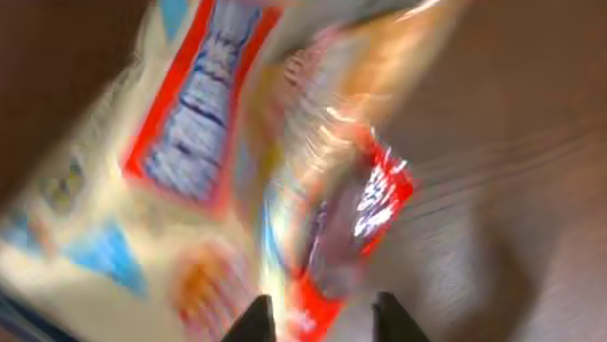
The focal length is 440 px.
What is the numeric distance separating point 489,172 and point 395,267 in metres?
0.109

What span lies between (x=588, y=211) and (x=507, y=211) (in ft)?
0.345

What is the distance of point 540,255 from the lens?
0.344m

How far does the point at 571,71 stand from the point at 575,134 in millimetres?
56

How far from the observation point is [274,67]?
22.2 centimetres

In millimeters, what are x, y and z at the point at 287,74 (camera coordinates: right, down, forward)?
(-8, -48, 219)

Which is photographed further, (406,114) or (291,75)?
(406,114)

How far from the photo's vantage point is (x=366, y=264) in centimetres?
27.7

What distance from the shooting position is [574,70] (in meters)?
0.369

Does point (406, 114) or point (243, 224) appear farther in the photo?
point (406, 114)

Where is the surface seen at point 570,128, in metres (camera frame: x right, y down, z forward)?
(0.233, -0.037, 0.365)

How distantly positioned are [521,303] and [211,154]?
27.1cm

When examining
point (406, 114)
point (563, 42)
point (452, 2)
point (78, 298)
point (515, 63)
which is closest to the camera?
point (78, 298)

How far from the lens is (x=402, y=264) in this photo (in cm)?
28.8

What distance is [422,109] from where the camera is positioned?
0.298 metres

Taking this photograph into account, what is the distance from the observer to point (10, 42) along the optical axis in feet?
0.665

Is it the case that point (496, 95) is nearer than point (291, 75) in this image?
No

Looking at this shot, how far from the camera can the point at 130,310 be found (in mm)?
208

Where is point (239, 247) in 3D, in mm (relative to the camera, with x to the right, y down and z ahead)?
(-31, 38, 217)

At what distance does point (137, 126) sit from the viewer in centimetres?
21.2

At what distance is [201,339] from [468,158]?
217 millimetres

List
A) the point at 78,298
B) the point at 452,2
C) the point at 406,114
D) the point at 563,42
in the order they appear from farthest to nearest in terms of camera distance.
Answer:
the point at 563,42 > the point at 452,2 > the point at 406,114 > the point at 78,298

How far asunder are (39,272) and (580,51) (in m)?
0.435
